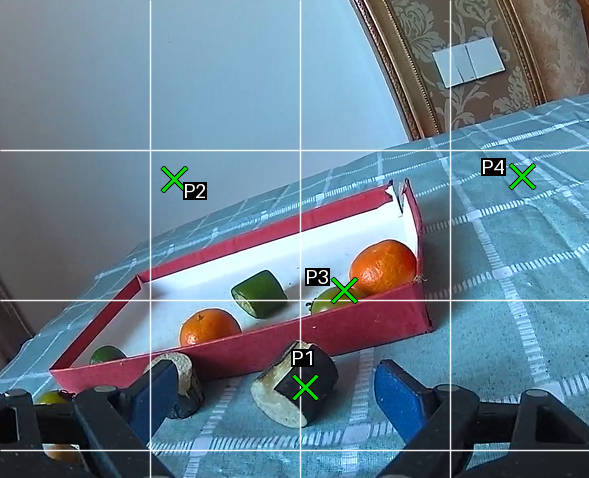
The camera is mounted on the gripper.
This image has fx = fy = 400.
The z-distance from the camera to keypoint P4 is 0.364 m.
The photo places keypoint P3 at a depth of 0.239 m.
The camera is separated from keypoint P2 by 0.974 m.
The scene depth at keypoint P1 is 0.186 m.
